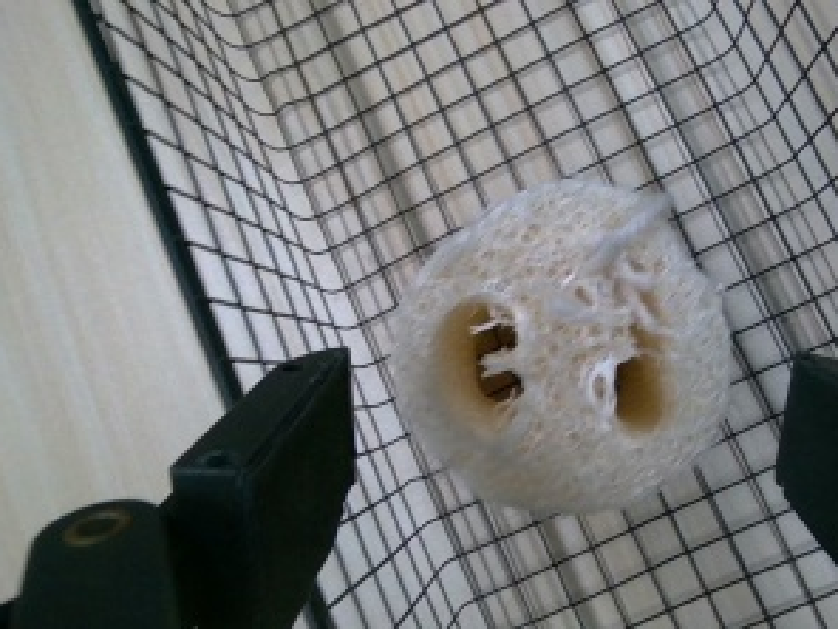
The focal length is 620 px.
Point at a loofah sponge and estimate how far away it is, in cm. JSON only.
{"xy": [559, 361], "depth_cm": 11.0}
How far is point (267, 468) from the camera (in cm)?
6.8
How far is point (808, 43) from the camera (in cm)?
18.5
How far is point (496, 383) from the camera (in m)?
0.116
